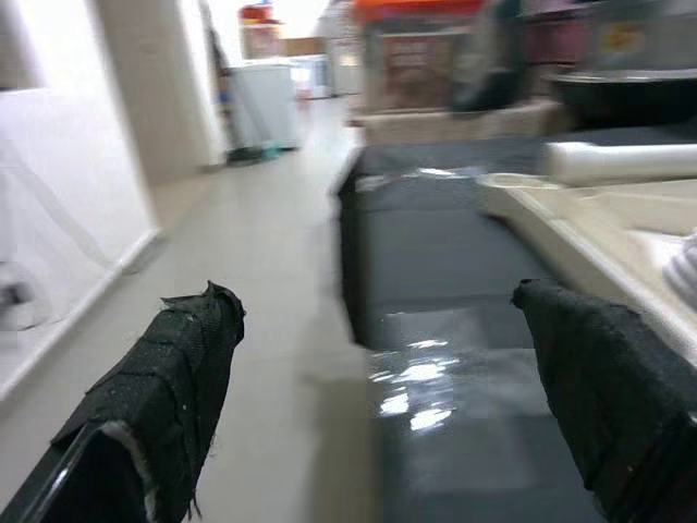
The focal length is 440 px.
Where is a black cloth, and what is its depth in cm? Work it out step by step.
Location: (621, 391)
Endpoints: (580, 294), (669, 492)
Span in the image = √((669 - 580)² + (492 - 294)²) = 217 px
Real span ≈ 3.5 cm
Distance = focal length · real span / span in the image = 440 · 3.5 / 217 = 7.1 cm
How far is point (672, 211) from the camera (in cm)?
41.7
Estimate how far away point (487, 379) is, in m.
0.26
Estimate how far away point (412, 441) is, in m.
0.23
